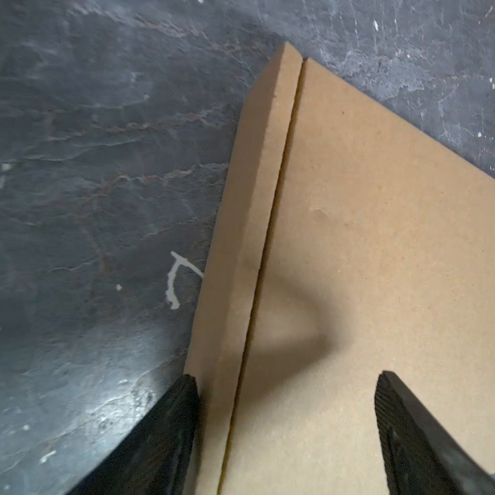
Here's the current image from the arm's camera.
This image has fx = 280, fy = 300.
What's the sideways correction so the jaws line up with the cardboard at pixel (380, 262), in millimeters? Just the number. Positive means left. -38
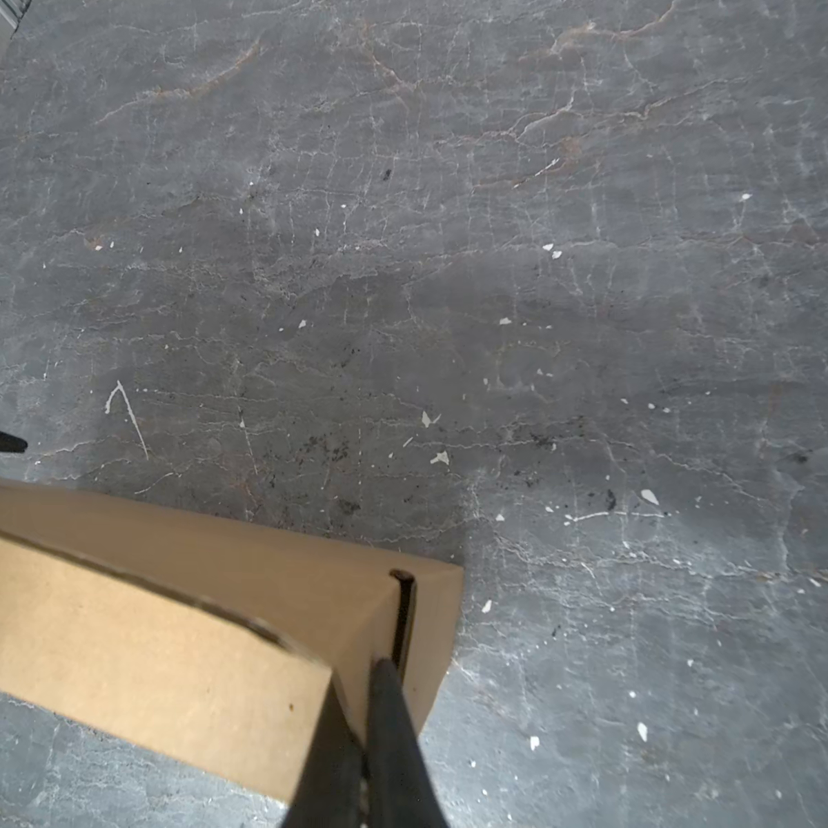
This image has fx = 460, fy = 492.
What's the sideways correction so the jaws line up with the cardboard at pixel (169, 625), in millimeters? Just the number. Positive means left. 38
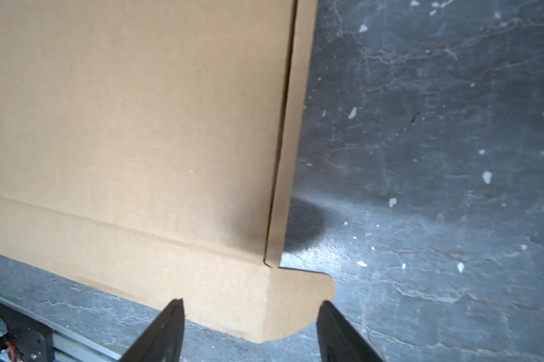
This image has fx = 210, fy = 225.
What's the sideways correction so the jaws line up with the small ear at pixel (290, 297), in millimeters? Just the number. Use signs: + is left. -23
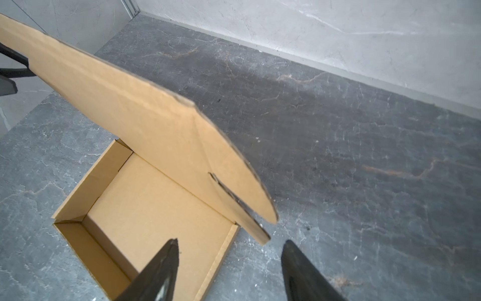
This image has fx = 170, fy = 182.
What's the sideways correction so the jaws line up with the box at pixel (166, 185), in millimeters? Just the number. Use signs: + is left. 129
